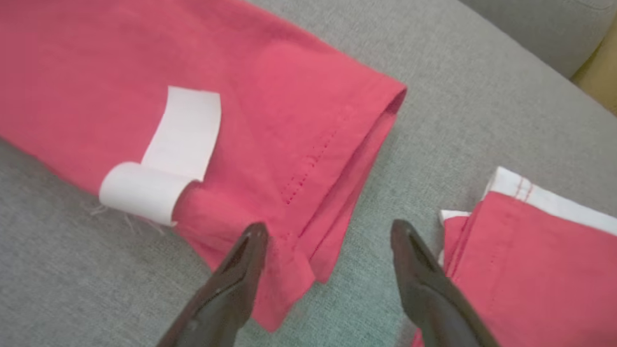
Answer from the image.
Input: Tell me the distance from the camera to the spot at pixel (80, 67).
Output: 13.0 cm
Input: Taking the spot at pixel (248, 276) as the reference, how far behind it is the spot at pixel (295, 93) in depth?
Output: 5.9 cm
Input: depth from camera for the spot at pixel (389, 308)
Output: 13.8 cm
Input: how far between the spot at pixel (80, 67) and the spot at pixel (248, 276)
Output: 11.2 cm
